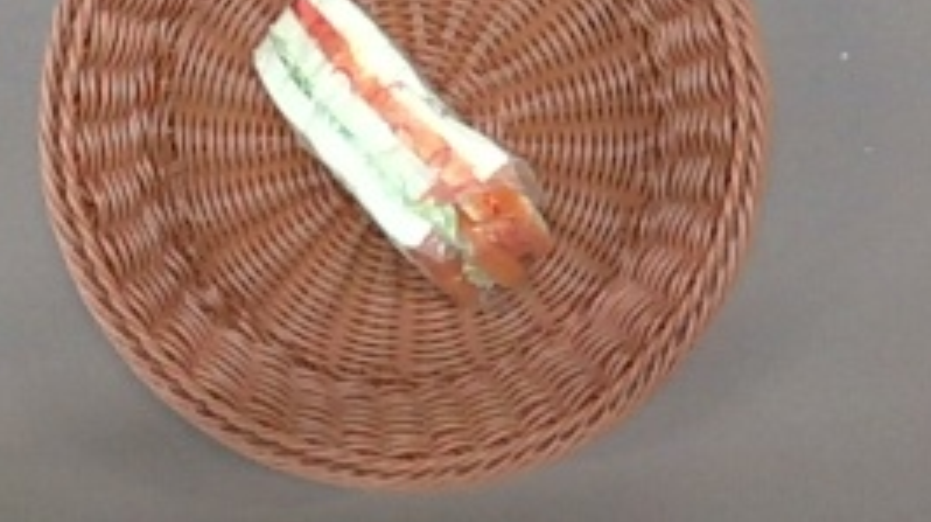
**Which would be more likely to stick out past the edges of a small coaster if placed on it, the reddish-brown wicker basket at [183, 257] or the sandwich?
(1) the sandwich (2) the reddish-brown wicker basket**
2

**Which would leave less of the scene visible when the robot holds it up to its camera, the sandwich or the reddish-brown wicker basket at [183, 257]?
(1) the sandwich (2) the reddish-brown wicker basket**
2

